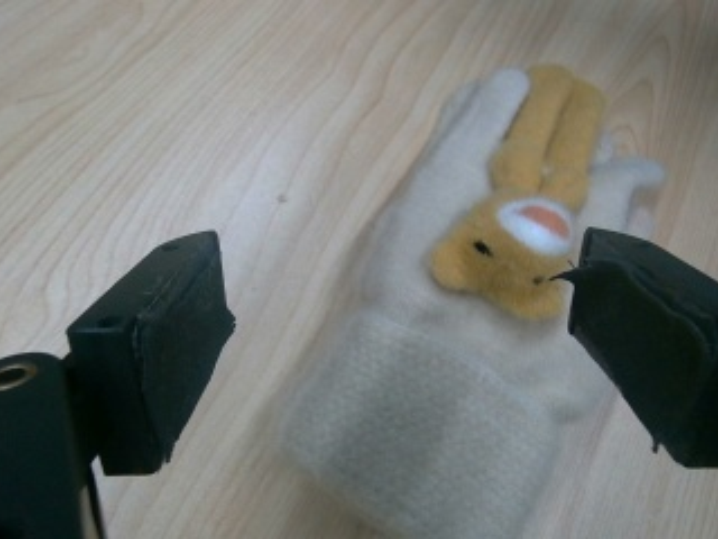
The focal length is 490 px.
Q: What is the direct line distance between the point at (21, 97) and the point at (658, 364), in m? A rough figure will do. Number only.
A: 0.25
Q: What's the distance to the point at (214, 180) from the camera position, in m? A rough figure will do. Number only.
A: 0.20
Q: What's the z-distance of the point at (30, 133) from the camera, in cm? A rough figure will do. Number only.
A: 20
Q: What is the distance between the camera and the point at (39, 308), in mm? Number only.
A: 175
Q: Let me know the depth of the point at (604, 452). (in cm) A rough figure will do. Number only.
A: 17
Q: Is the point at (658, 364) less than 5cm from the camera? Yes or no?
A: No.
